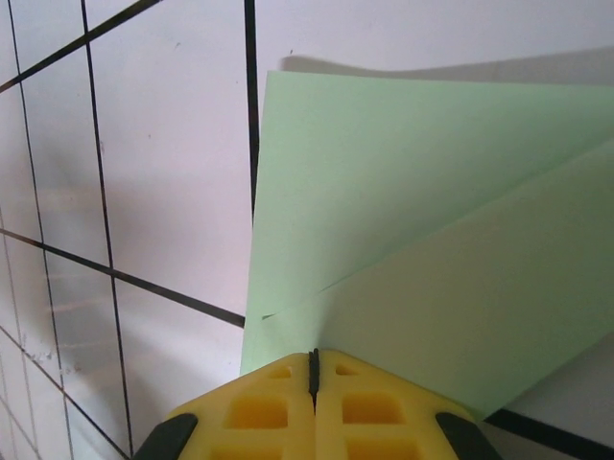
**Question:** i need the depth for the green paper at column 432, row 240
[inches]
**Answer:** Maybe 2.8 in.

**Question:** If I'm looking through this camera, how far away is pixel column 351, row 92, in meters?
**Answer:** Approximately 0.078 m.

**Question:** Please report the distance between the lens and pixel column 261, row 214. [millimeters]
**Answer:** Pixel column 261, row 214 sits about 100 mm away.

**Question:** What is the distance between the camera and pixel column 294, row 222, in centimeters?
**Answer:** I'd say 9.3 cm.

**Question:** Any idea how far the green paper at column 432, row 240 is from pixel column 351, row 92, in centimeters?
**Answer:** Looks like 3.4 cm.

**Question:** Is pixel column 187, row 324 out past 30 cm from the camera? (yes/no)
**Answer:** no

